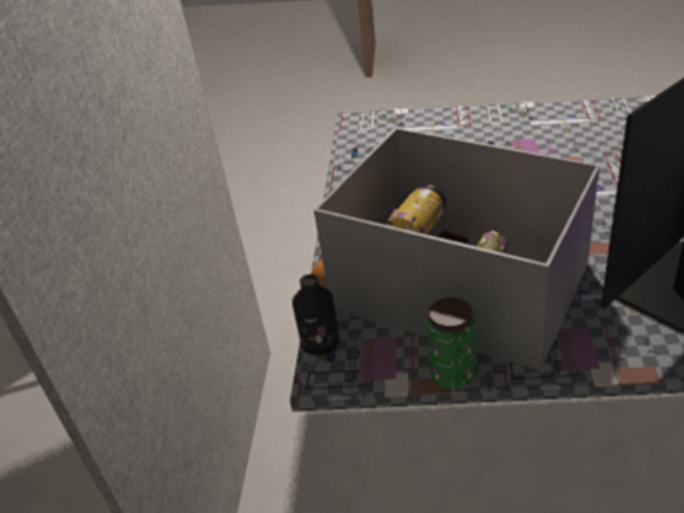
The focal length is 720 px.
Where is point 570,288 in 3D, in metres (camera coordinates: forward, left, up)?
(1.220, -0.398, -0.056)

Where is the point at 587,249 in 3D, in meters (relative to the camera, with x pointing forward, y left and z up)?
(1.292, -0.455, 0.014)

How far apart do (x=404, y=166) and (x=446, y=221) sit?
0.143 m

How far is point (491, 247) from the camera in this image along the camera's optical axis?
1.231 metres

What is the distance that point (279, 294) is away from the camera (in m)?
2.804

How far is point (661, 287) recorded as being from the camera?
1.248 m

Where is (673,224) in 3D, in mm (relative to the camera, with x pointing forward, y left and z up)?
(1114, -537, 52)

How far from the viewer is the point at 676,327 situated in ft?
3.841

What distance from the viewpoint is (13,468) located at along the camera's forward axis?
91.19 inches

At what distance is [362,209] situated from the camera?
1.340 metres

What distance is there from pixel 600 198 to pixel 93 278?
101.5 centimetres

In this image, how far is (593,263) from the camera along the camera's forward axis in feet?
4.387

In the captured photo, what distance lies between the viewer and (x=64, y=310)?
1207 mm

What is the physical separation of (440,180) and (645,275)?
1.410 ft

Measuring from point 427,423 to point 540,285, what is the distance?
1.276 meters

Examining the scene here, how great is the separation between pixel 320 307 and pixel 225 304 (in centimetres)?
92.8

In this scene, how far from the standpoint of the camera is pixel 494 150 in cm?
129.7
